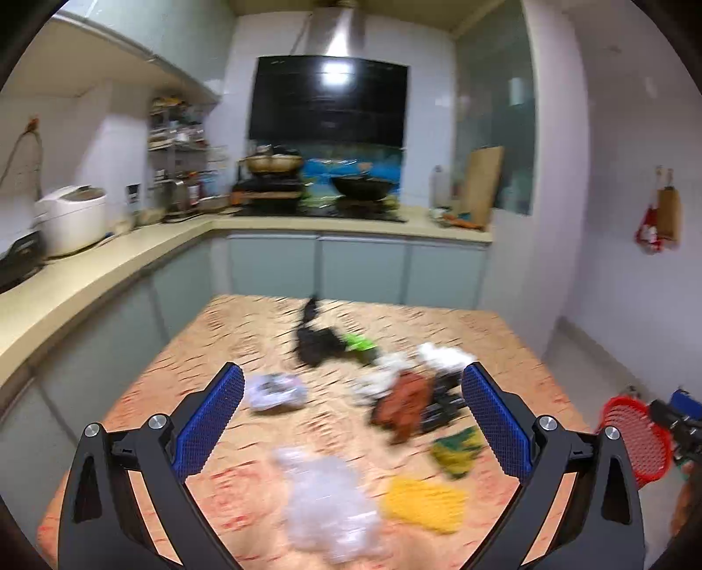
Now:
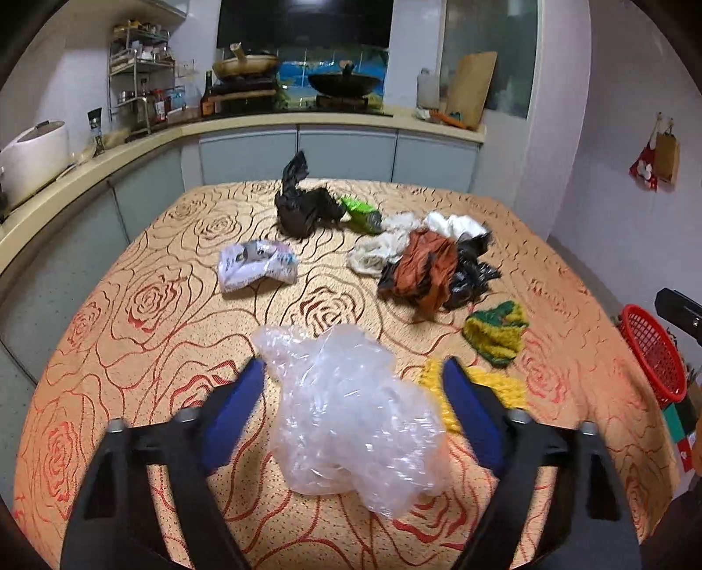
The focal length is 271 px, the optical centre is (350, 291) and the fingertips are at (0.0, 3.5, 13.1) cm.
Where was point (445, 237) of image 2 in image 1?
[422, 377]
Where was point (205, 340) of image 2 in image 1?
[237, 443]
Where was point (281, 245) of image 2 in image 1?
[297, 375]
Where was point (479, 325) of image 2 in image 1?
[439, 449]
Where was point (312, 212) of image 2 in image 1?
[321, 346]
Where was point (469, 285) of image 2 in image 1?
[440, 414]
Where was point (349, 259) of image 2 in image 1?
[348, 390]
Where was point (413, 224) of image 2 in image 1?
[401, 364]
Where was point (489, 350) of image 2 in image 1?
[446, 467]
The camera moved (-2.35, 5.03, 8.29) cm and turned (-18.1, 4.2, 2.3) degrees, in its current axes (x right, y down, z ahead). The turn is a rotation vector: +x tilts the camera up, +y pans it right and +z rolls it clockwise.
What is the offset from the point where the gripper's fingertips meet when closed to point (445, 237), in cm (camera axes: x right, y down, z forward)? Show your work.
Match in image 1: (422, 377)
Lens distortion: too large to triangulate
Depth by eye ~ 23.8 cm
Right of the camera ~ 8.8 cm
Down from the camera ~ -5.0 cm
Offset = (right, down, depth) - fingertips = (8.8, -5.0, 23.8) - (0.0, 3.5, 13.1) = (8.8, -8.5, 10.7) cm
Between the fingers? no
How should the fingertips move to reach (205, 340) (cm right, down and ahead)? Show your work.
Match in image 1: (237, 443)
Lens distortion: too large to triangulate
Depth by eye ~ 18.6 cm
Right of the camera ~ -11.2 cm
Down from the camera ~ 3.8 cm
Offset = (right, down, depth) - fingertips = (-11.2, 3.8, 18.6) - (0.0, 3.5, 13.1) = (-11.2, 0.3, 5.5) cm
Between the fingers? no
